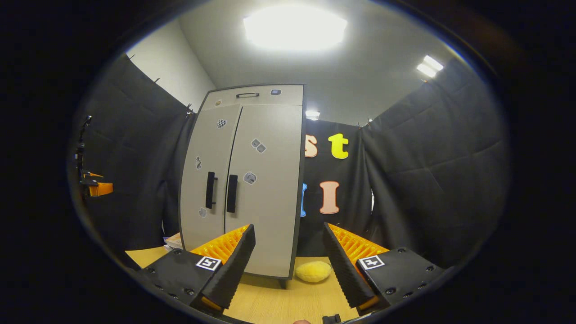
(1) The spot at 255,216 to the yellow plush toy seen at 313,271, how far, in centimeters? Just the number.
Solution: 44.0
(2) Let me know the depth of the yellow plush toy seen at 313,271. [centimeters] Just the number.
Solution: 49.2
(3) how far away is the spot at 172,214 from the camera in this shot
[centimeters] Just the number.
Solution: 100.8
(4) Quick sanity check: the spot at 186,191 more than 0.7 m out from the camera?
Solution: Nope
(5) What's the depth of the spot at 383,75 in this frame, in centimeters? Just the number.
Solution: 144.8
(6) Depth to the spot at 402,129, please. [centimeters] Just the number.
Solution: 75.8
